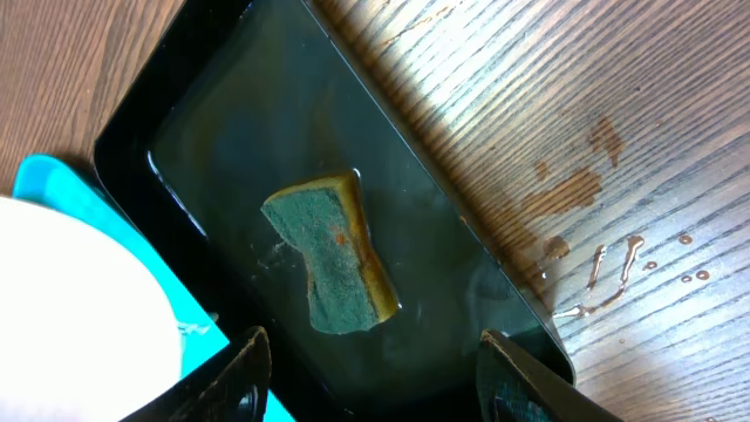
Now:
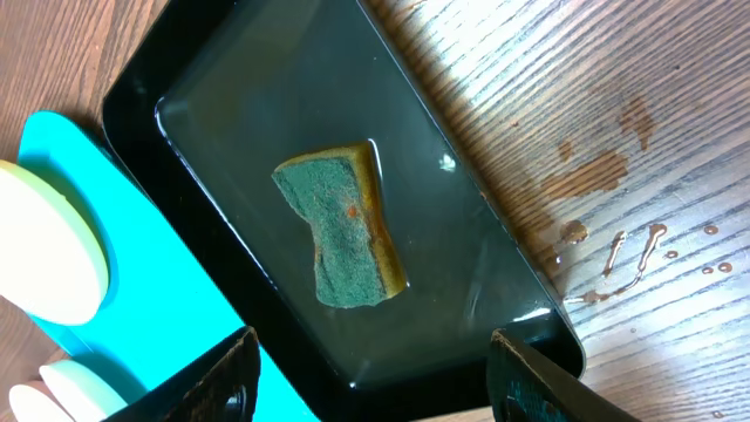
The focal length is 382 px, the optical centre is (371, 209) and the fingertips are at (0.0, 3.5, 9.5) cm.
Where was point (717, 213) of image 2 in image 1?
[689, 224]
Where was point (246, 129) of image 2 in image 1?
[235, 164]
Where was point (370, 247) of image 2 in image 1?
[360, 273]
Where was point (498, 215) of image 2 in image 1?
[479, 236]
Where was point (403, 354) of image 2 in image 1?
[399, 377]
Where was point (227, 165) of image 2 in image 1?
[218, 200]
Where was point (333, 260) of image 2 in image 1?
[325, 288]
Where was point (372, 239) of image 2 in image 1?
[361, 264]
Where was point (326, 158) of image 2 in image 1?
[312, 190]
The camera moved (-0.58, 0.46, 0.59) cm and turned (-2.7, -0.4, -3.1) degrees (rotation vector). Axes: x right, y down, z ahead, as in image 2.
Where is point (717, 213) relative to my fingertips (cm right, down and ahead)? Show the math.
Match in image 1: (689, 224)
Lens distortion: small
With the camera's turn undone = (689, 224) rotated by (2.7, 0.4, 3.1) degrees = (692, 223)
Parallax in x = 692 - 717 = -25 px
Pixels from centre = 692 - 371 = 321 px
Depth = (focal length * move right - pixels from centre * move ahead) / parallax = (382 * (-0.58) - 321 * 0.59) / (-25) = (-221.56 - 189.39) / (-25) = -410.95 / (-25) = 16.4 cm
Right of the camera ≈ 15.1 cm
Down from the camera ≈ 0.2 cm
From the fingertips = (right, down, depth) - fingertips = (15.1, 0.2, 16.4) - (0.0, 3.5, 9.5) = (15.1, -3.3, 6.9) cm
Between the fingers? no
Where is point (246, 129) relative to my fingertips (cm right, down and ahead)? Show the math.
Match in image 1: (235, 164)
Lens distortion: small
With the camera's turn undone = (235, 164) rotated by (2.7, 0.4, 3.1) degrees = (240, 138)
Parallax in y = 138 - 129 = 9 px, too small to triangulate
Depth ≈ 24.5 cm
Right of the camera = (x - centre x) * depth / focal length = (246 - 371) * 24.5 / 382 = -8.0 cm
Down from the camera = (y - centre y) * depth / focal length = (129 - 209) * 24.5 / 382 = -5.1 cm
From the fingertips = (right, down, depth) - fingertips = (-8.0, -5.1, 24.5) - (0.0, 3.5, 9.5) = (-8.0, -8.6, 15.0) cm
Between the fingers? no
